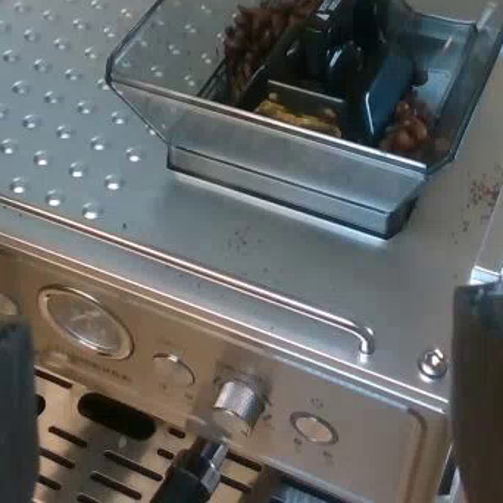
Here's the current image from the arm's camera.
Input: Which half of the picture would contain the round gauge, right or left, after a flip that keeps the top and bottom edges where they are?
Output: right
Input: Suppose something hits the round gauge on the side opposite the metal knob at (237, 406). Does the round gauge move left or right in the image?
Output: right
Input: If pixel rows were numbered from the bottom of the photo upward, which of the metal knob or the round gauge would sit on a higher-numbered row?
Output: the round gauge
